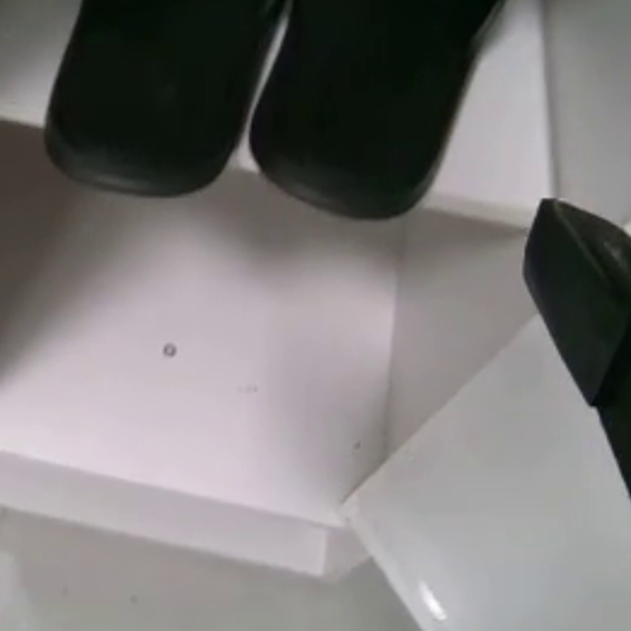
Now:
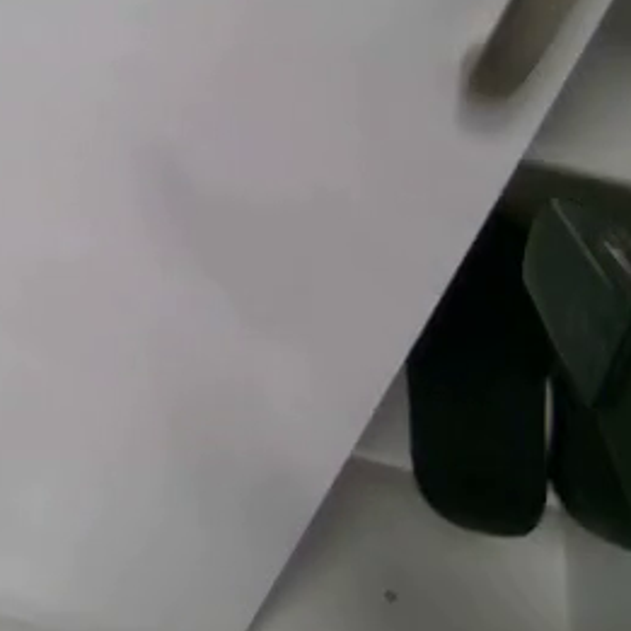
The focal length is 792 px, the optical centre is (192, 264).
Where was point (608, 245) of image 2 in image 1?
on the gripper
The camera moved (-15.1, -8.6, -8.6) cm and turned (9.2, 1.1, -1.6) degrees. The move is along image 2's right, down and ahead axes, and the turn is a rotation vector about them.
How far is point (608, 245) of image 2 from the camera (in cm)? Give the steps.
In image 1: it moves with the camera, so can't triangulate
Depth by eye ~ 10.7 cm
